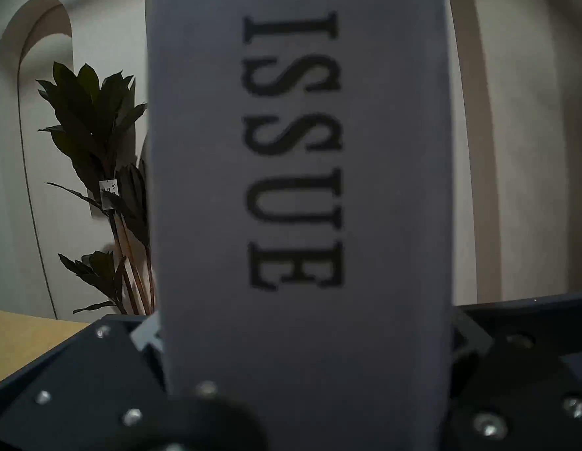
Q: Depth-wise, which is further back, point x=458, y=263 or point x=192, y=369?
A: Point x=458, y=263, I'd say.
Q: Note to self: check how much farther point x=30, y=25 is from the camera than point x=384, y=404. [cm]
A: Roughly 166.4 cm farther from the camera.
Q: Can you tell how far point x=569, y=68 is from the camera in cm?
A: 107.1 cm, roughly.
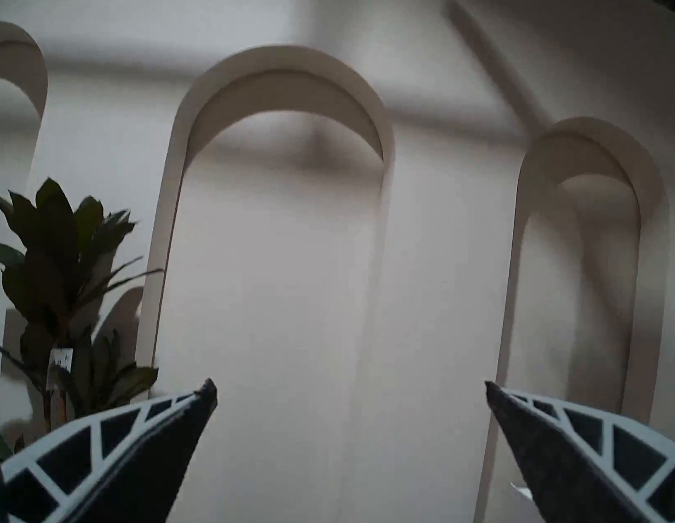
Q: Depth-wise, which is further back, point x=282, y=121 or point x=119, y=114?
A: Point x=282, y=121, I'd say.
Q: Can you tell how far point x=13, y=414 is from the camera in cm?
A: 127.3 cm, roughly.
